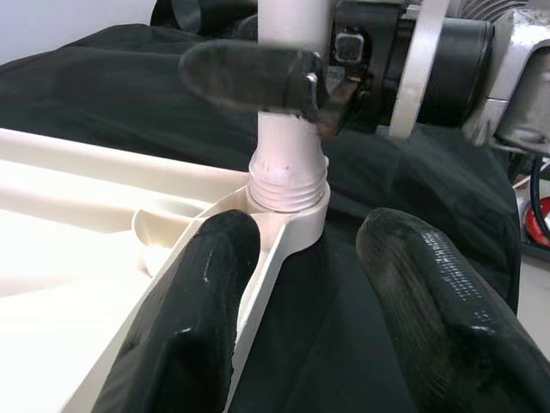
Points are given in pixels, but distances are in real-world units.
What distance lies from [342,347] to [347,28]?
0.18 m

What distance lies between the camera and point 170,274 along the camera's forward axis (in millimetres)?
68

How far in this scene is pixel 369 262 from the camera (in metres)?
0.09

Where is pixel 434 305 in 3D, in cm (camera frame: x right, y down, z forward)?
(2.8, 1.7, 6.2)

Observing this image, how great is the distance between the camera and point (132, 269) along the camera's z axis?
21.5 cm

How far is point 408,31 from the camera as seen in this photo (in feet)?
0.46

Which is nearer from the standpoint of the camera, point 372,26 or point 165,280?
point 165,280

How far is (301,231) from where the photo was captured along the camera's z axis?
251 millimetres

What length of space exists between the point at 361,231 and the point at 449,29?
0.332 feet

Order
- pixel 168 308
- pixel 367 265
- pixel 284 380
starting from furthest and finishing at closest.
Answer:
pixel 284 380 → pixel 367 265 → pixel 168 308

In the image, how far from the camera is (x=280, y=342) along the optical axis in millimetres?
222

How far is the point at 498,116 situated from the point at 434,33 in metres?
0.04

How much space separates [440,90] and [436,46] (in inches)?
0.70

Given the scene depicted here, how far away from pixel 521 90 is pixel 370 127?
0.06m

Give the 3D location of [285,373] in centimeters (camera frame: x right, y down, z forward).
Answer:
(0.5, 9.8, 20.7)

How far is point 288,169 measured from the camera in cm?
22.3

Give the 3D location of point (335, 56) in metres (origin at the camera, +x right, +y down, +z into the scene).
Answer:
(0.026, -0.067, 0.155)

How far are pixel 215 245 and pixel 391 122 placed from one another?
0.380ft

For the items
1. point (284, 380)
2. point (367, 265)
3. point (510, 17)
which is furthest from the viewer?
point (284, 380)

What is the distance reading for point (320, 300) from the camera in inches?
9.63

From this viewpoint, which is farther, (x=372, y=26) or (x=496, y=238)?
(x=496, y=238)

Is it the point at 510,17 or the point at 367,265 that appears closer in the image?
the point at 367,265

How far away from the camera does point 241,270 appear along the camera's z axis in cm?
7.9
